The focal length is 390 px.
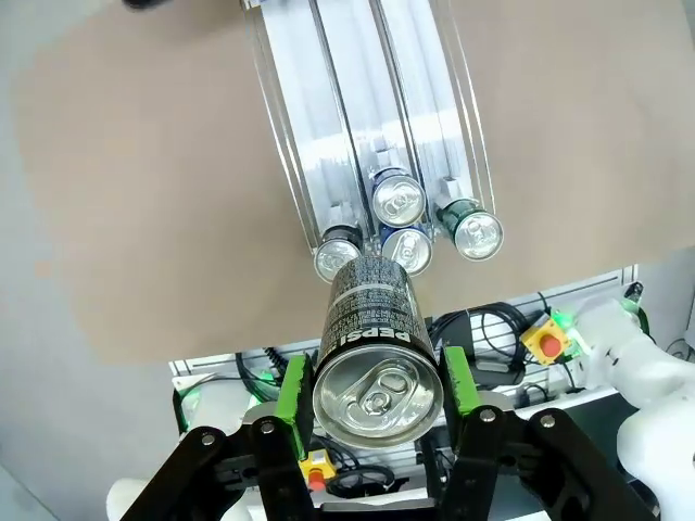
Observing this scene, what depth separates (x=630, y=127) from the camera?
0.463 metres

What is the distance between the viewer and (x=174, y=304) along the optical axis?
590mm

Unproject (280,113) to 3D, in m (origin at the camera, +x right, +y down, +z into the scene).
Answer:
(-0.087, -0.200, 0.486)

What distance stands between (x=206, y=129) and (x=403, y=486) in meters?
0.907

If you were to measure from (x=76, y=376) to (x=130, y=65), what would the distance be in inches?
78.38

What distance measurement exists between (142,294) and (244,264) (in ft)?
0.641

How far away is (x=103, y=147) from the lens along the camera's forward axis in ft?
1.659

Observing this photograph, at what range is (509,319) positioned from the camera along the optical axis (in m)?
0.730

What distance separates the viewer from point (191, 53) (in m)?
0.459

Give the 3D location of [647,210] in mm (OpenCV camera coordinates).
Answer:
(490, -90, 503)

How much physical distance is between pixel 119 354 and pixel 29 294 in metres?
1.605

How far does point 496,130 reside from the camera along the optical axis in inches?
18.96

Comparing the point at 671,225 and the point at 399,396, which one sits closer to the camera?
the point at 399,396

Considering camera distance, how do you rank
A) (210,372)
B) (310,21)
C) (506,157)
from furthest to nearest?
1. (210,372)
2. (506,157)
3. (310,21)

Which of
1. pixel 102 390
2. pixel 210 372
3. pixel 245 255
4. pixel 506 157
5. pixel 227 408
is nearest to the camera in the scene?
pixel 506 157

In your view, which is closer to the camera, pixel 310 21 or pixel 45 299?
pixel 310 21

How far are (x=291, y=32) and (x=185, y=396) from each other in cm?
76.8

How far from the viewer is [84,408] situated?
185.7 cm

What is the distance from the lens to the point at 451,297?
1.859ft

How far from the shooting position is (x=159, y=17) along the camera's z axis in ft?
1.436

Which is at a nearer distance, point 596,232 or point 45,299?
point 596,232

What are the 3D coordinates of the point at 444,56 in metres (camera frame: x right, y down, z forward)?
(0.127, -0.271, 0.451)

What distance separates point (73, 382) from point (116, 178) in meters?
1.927
